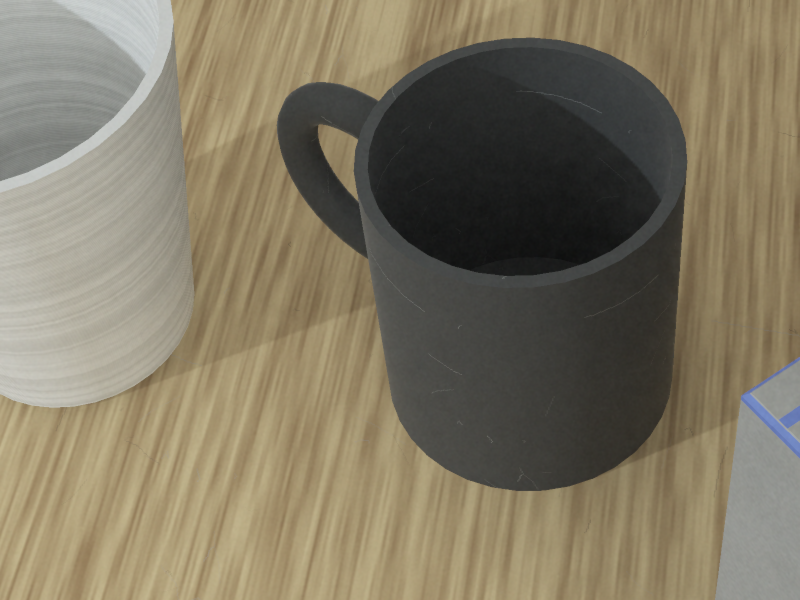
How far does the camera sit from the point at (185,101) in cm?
48.7
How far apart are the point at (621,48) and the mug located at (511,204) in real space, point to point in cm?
8.8
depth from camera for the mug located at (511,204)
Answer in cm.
42.0
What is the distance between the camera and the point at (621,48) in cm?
48.4
